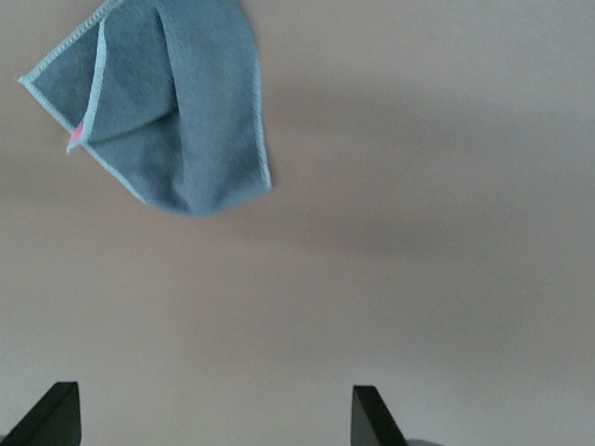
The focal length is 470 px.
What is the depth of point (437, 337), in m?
0.486
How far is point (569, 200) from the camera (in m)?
0.422
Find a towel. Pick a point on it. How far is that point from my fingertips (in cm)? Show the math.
Where the fingertips would meet: at (220, 393), depth ≈ 16.4 cm
Towel: at (153, 85), depth ≈ 32.9 cm
Forward = object depth − fingertip depth = 32.9 − 16.4 = 16.5 cm
Right of the fingertips ≈ -5.8 cm
Down from the fingertips ≈ -15.9 cm
Distance = √(forward² + right² + down²) = √(16.5² + (-5.8)² + (-15.9)²) = 23.6 cm
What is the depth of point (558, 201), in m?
0.421
